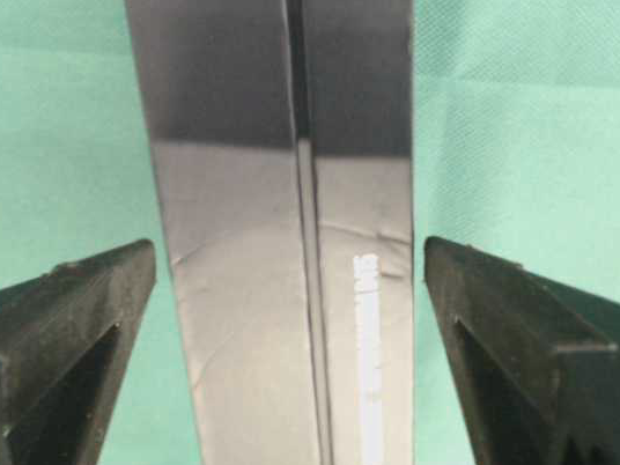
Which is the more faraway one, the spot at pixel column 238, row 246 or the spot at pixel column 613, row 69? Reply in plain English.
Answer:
The spot at pixel column 613, row 69, by depth.
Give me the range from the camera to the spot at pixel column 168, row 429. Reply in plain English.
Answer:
Its depth is about 11.9 inches.
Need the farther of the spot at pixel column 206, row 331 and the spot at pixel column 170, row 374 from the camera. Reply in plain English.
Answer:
Farther: the spot at pixel column 170, row 374
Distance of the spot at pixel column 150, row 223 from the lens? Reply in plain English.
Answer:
It's about 10.2 inches away.
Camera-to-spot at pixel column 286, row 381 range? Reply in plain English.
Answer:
Around 7.0 inches.
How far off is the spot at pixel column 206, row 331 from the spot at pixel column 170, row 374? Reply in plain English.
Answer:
roughly 4.9 inches
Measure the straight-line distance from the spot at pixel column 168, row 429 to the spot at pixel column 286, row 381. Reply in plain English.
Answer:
About 5.6 inches apart.
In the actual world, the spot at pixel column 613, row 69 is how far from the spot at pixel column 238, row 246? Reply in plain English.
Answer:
Estimated: 5.4 inches.
